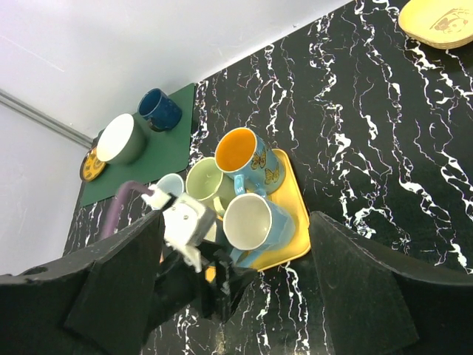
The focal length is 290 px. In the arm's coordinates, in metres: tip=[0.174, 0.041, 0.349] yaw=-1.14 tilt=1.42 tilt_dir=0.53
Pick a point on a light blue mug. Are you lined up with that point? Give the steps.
Light blue mug: at (259, 225)
Going straight down, the gripper lands at: (370, 295)
Offset right in the picture ≈ -0.124 m
Offset up in the picture ≈ 0.102 m
Picture right, in the arm's axes = (cos(yaw), sin(yaw)) = (cos(-1.14), sin(-1.14)) = (0.418, -0.909)
Picture up, in the arm's axes = (-sin(yaw), cos(yaw)) = (0.909, 0.418)
Move = offset right × picture right + offset up × picture up = -0.124 × (0.418, -0.909) + 0.102 × (0.909, 0.418) = (0.041, 0.155) m
New position = tip + move = (0.174, 0.041) + (0.041, 0.155) = (0.215, 0.196) m
Distance to move = √(0.041² + 0.155²) = 0.160 m
Lined up (within 0.02 m)? 0.160 ≥ 0.02, so no
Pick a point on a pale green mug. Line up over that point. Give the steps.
Pale green mug: at (208, 184)
Going straight down, the gripper lands at: (370, 295)
Offset right in the picture ≈ -0.255 m
Offset up in the picture ≈ 0.231 m
Picture right, in the arm's axes = (cos(yaw), sin(yaw)) = (cos(-1.14), sin(-1.14)) = (0.418, -0.909)
Picture up, in the arm's axes = (-sin(yaw), cos(yaw)) = (0.909, 0.418)
Move = offset right × picture right + offset up × picture up = -0.255 × (0.418, -0.909) + 0.231 × (0.909, 0.418) = (0.103, 0.328) m
New position = tip + move = (0.174, 0.041) + (0.103, 0.328) = (0.277, 0.369) m
Distance to move = √(0.103² + 0.328²) = 0.344 m
Lined up already (within 0.02 m)? 0.344 ≥ 0.02, so no
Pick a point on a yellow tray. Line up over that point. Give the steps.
Yellow tray: at (288, 196)
Going straight down, the gripper lands at: (370, 295)
Offset right in the picture ≈ -0.101 m
Offset up in the picture ≈ 0.177 m
Picture right, in the arm's axes = (cos(yaw), sin(yaw)) = (cos(-1.14), sin(-1.14)) = (0.418, -0.909)
Picture up, in the arm's axes = (-sin(yaw), cos(yaw)) = (0.909, 0.418)
Move = offset right × picture right + offset up × picture up = -0.101 × (0.418, -0.909) + 0.177 × (0.909, 0.418) = (0.119, 0.166) m
New position = tip + move = (0.174, 0.041) + (0.119, 0.166) = (0.293, 0.207) m
Distance to move = √(0.119² + 0.166²) = 0.204 m
Lined up already (within 0.02 m)? 0.204 ≥ 0.02, so no
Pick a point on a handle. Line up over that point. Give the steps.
Handle: at (217, 203)
Going straight down, the gripper lands at: (370, 295)
Offset right in the picture ≈ -0.202 m
Offset up in the picture ≈ 0.159 m
Picture right, in the arm's axes = (cos(yaw), sin(yaw)) = (cos(-1.14), sin(-1.14)) = (0.418, -0.909)
Picture up, in the arm's axes = (-sin(yaw), cos(yaw)) = (0.909, 0.418)
Move = offset right × picture right + offset up × picture up = -0.202 × (0.418, -0.909) + 0.159 × (0.909, 0.418) = (0.060, 0.250) m
New position = tip + move = (0.174, 0.041) + (0.060, 0.250) = (0.234, 0.291) m
Distance to move = √(0.060² + 0.250²) = 0.257 m
Lined up already (within 0.02 m)? 0.257 ≥ 0.02, so no
